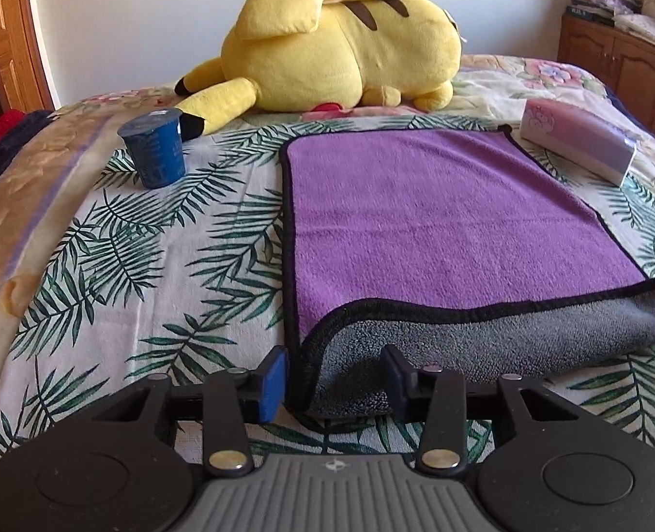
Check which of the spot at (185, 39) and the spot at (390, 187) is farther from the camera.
The more distant is the spot at (185, 39).

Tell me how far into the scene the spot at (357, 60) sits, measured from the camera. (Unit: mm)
The spot at (357, 60) sits about 474 mm away.

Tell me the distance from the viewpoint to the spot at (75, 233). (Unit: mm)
274 mm from the camera.

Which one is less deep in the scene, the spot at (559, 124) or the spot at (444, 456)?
Pretty sure it's the spot at (444, 456).

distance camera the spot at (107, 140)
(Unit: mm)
459 mm or so.

